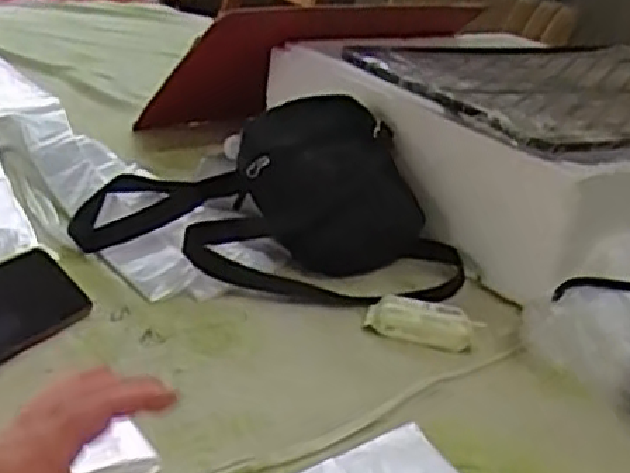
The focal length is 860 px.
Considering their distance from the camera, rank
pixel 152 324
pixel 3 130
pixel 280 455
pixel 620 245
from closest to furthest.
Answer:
pixel 280 455, pixel 152 324, pixel 620 245, pixel 3 130

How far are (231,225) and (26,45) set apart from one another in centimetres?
84.8

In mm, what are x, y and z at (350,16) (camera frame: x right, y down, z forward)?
(44, -271, 1061)

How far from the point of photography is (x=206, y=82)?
111.0 centimetres

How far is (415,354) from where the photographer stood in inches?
29.48

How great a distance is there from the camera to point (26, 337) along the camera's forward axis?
67.4cm

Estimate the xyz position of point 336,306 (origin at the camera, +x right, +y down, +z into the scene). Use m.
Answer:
(0.020, 0.064, 0.804)

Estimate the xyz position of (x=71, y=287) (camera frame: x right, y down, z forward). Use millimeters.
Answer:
(-215, 45, 751)

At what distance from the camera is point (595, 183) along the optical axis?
2.580ft

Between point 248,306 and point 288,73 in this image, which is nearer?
point 248,306

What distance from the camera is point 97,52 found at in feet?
4.75

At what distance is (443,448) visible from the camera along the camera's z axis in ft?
2.09

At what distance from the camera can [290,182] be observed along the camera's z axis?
34.53 inches

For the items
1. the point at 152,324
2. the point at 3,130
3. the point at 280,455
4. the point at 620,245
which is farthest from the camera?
the point at 3,130

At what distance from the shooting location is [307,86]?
99.8 centimetres

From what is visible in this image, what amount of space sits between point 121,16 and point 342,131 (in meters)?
0.85

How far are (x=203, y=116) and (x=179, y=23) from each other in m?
0.50

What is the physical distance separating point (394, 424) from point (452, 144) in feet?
0.96

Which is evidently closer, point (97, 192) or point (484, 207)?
point (484, 207)

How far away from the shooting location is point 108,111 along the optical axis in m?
1.18

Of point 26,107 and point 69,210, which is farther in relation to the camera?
point 26,107

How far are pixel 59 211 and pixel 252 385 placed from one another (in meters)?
0.34

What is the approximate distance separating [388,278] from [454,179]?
0.12 metres
